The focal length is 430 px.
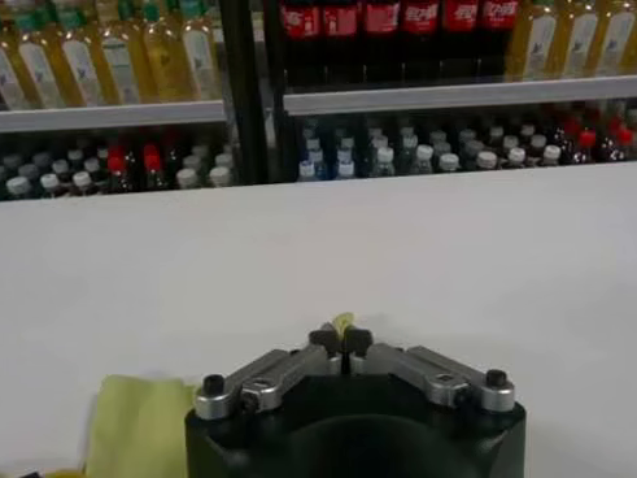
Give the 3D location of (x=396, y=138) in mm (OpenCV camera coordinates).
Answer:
(184, -236, 1010)

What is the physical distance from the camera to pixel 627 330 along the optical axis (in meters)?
0.216

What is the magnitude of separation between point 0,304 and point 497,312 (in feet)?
0.949

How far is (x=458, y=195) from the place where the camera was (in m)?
0.337

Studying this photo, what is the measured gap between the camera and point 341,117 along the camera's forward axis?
1.038 m

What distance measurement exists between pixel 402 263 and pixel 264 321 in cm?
9.5

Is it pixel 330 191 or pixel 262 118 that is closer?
pixel 330 191

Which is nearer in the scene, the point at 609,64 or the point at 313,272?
the point at 313,272

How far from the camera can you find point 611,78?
2.565 ft

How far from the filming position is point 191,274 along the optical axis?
273mm

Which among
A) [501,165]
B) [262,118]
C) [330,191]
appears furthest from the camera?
[501,165]

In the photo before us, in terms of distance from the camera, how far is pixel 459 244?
284mm

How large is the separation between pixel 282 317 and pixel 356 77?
0.682 m

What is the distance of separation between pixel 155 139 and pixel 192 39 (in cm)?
28.9

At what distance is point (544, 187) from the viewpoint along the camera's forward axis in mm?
339

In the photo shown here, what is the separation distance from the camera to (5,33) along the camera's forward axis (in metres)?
0.777

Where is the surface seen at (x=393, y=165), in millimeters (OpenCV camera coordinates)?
(167, -162, 952)

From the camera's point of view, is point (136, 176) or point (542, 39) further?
point (136, 176)

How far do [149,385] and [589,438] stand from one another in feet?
0.637

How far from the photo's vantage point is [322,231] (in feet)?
1.002

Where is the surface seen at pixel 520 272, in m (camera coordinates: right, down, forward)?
(0.124, 0.020, 0.258)

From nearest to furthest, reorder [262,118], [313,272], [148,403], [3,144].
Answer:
[148,403] < [313,272] < [262,118] < [3,144]

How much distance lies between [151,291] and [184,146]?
2.695 ft
